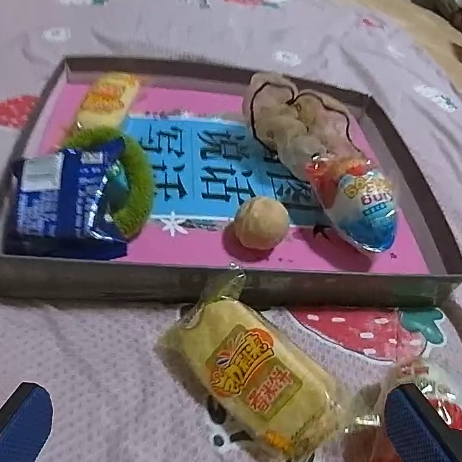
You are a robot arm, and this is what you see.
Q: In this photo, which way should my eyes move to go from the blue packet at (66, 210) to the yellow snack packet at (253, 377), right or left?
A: right
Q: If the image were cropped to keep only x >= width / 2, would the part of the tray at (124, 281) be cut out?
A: yes
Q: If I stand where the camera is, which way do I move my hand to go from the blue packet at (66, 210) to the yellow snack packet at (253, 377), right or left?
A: right
